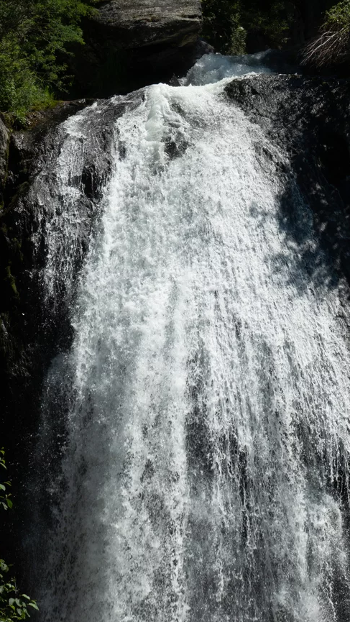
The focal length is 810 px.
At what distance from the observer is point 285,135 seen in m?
14.7

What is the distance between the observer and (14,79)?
15.2 m

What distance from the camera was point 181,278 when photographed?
12133 mm

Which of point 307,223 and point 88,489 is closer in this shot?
point 88,489

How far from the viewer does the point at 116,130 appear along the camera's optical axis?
14081 millimetres

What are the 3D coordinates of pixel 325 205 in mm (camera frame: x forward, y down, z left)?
(13726, -1772, -2526)

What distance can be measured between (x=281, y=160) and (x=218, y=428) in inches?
217

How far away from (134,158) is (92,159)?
0.70 meters

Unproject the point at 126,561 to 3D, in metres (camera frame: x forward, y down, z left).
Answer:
(10.07, 3.15, 0.61)

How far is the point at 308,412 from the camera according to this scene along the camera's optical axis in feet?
36.4

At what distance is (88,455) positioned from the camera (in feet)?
35.4

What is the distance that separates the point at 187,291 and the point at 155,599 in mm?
4400

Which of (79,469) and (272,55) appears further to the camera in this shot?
(272,55)

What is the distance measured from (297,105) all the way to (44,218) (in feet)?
18.5

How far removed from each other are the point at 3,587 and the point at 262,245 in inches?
291

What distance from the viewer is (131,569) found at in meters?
10.0

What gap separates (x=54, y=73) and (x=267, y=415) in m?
9.66

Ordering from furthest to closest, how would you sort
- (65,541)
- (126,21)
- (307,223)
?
(126,21) → (307,223) → (65,541)

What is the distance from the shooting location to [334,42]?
656 inches

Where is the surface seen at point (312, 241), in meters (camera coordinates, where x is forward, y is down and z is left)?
(13.12, -1.11, -2.22)

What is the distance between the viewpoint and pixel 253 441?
35.6 ft

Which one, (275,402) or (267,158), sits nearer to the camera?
(275,402)

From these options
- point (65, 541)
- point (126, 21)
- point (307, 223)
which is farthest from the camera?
point (126, 21)
